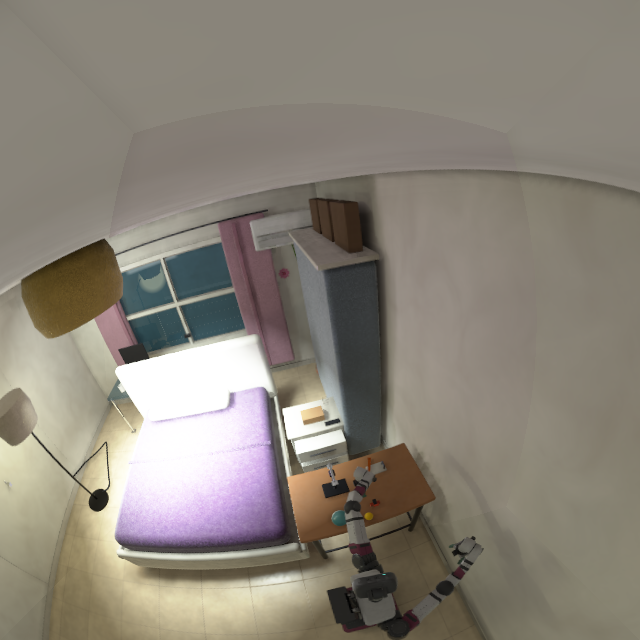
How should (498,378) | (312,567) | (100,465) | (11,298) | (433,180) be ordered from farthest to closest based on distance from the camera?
(100,465)
(11,298)
(312,567)
(433,180)
(498,378)

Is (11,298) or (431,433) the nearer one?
(431,433)

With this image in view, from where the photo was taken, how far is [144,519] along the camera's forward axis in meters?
1.594

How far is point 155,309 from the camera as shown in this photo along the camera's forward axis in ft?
11.077

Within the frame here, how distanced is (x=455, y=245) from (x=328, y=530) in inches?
71.04

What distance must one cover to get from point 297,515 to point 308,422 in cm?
107.8

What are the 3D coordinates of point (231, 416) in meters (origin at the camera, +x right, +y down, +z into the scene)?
(-0.941, 1.026, 2.710)

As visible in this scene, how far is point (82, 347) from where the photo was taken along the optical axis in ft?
10.939

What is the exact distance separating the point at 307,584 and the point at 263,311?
3.247 metres

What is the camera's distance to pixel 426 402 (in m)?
1.640

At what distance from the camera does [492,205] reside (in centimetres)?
75.9

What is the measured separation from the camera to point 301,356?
431.4 cm

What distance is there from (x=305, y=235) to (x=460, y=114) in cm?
280.1

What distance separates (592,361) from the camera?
0.486m

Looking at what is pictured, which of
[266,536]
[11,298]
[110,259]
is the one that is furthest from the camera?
[11,298]

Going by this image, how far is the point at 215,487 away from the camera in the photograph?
1.942 meters

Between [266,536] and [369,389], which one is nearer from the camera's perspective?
[266,536]

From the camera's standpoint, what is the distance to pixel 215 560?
1487 millimetres

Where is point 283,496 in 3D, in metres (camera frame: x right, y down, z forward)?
(-0.305, 1.473, 1.965)

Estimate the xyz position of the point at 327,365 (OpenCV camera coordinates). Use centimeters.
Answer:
(7.5, 45.5, 273.5)

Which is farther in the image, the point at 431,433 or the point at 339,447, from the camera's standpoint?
the point at 339,447

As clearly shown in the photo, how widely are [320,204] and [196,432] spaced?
8.461ft

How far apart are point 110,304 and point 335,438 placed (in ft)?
7.225
